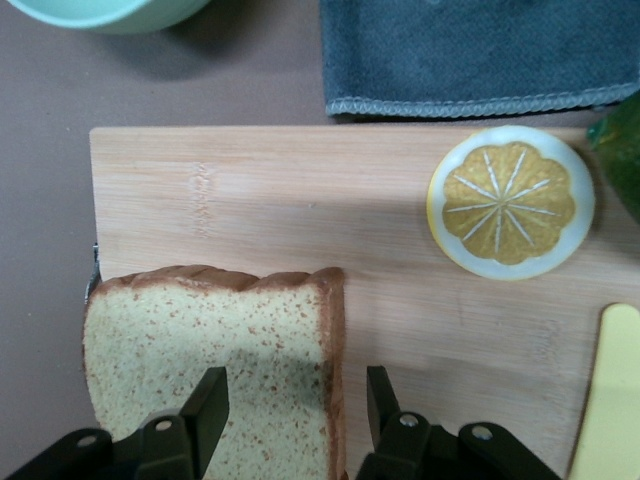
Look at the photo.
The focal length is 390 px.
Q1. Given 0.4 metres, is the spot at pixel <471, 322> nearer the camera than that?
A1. Yes

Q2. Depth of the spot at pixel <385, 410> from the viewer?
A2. 0.121 metres

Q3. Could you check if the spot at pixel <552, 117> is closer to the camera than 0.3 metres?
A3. Yes

